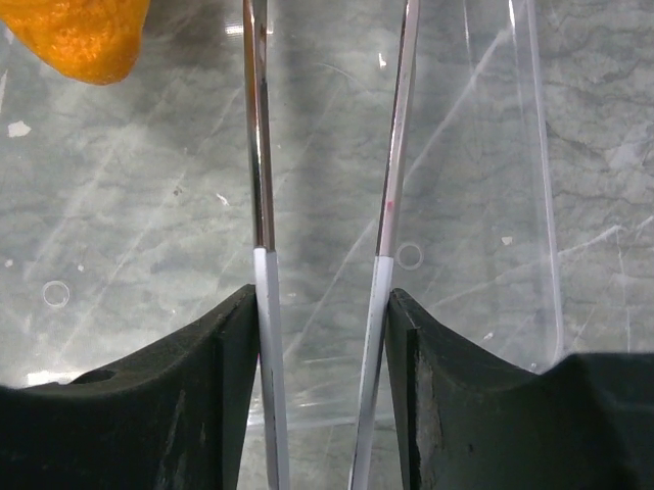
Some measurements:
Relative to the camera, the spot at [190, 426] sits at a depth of 8.2 centimeters.
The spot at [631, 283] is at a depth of 17.9 centimeters.
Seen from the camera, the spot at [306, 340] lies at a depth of 18.2 centimeters.
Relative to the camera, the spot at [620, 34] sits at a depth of 17.4 centimeters.
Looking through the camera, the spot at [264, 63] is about 17.6 centimeters away.
